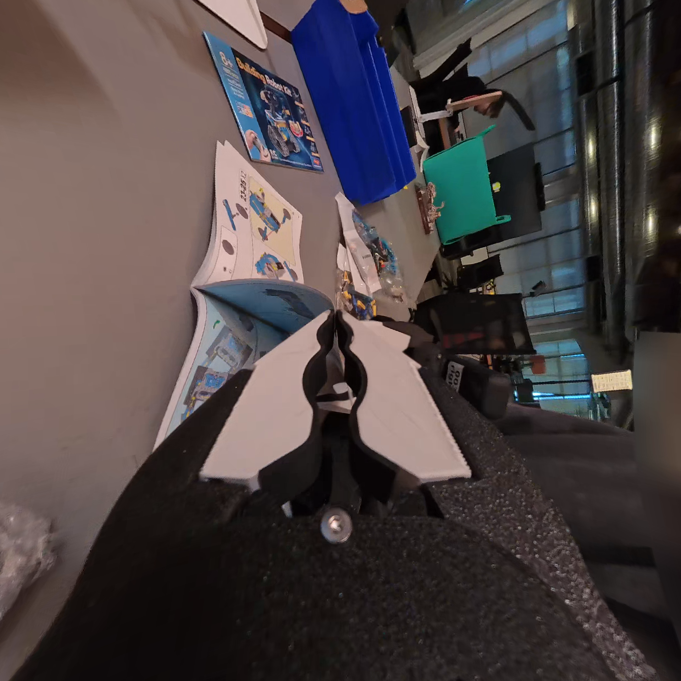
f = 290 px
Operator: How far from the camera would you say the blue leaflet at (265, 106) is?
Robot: Around 376 mm
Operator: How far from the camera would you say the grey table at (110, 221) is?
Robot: Around 204 mm
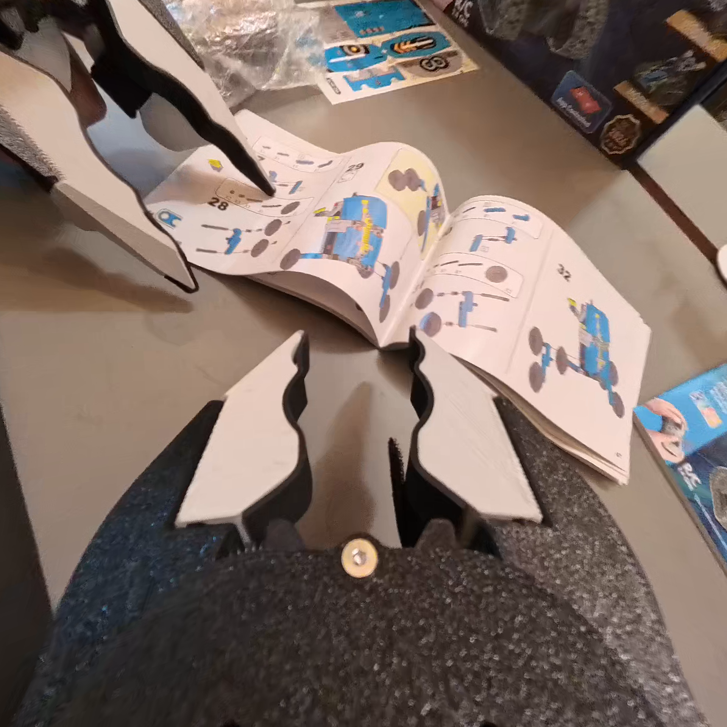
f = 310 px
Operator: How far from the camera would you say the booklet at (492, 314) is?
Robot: Around 172 mm
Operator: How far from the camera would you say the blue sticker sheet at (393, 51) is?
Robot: Around 294 mm
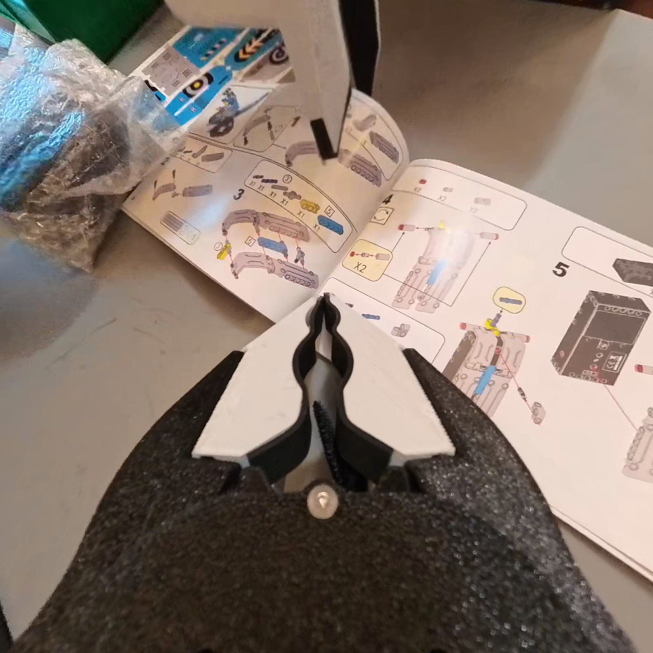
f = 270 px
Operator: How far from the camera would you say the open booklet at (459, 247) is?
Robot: Around 151 mm
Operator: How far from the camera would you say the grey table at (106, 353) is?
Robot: Around 178 mm
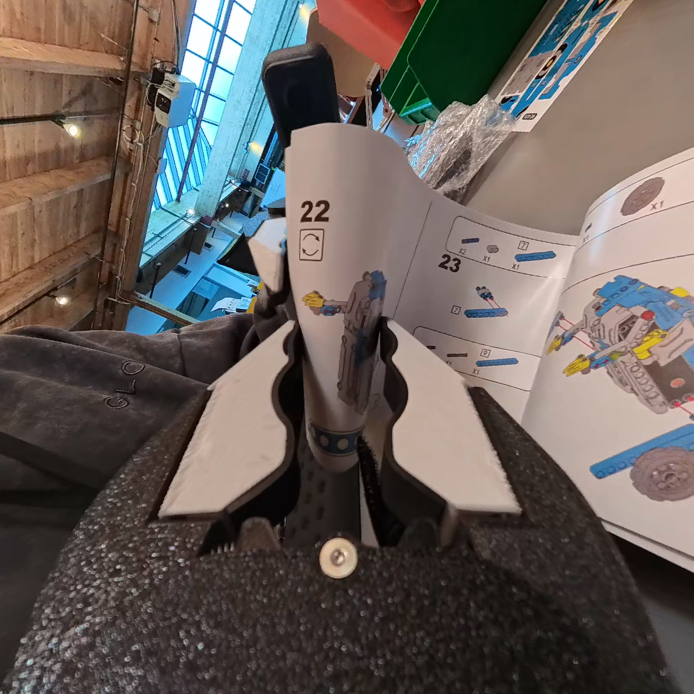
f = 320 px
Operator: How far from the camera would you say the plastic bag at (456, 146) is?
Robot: Around 298 mm
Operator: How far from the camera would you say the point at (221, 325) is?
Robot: Around 455 mm
